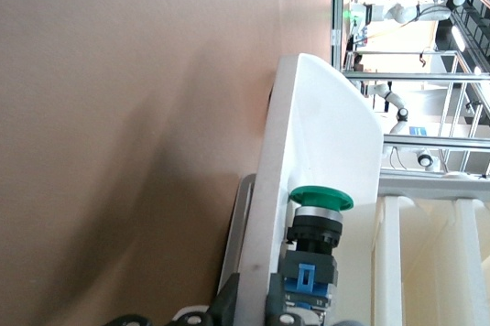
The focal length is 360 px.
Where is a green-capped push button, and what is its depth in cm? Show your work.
Position in the image: (331, 199)
Opposite edges: (291, 192), (352, 202)
Span in pixels = sqrt((352 - 291)^2 + (202 - 192)^2) = 62 px
Actual span: about 3.6 cm
Depth = focal length * actual span / span in pixels = 360 * 3.6 / 62 = 20.9 cm
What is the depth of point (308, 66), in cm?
22.6
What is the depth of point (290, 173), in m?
0.235
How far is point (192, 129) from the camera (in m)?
0.253
